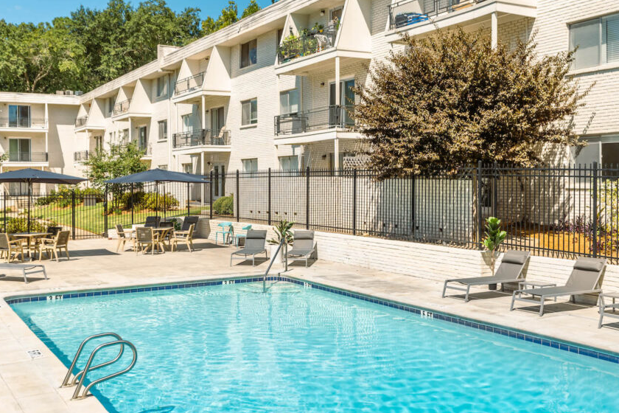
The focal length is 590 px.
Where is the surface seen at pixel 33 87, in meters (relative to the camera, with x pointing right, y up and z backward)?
(-29.79, 12.85, -64.19)

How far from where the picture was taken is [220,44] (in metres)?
32.2

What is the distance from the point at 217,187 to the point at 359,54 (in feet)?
46.4

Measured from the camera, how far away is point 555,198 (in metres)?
16.7

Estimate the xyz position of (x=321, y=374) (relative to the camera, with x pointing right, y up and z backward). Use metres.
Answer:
(0.16, -2.25, -7.95)

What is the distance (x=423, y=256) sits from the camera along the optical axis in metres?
14.2

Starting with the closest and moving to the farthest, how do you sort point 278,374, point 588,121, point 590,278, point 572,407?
1. point 572,407
2. point 278,374
3. point 590,278
4. point 588,121

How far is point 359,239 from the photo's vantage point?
16081mm

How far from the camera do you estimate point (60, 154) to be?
182ft

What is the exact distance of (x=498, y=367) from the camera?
26.6ft

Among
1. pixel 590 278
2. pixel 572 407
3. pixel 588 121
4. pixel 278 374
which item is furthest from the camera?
pixel 588 121

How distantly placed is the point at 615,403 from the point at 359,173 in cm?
1282

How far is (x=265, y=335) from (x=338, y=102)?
15156 mm

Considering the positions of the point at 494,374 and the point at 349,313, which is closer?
the point at 494,374

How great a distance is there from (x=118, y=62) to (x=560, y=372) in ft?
223

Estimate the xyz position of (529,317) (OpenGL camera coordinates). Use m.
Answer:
(3.64, -1.83, -9.76)

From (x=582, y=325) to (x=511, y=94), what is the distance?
7.27m

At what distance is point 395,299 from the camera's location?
1146 cm

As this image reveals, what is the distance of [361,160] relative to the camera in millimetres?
22189

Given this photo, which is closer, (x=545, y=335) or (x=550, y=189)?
(x=545, y=335)

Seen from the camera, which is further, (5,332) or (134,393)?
(5,332)

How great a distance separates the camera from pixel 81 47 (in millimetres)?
66185

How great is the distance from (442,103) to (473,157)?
1608 millimetres
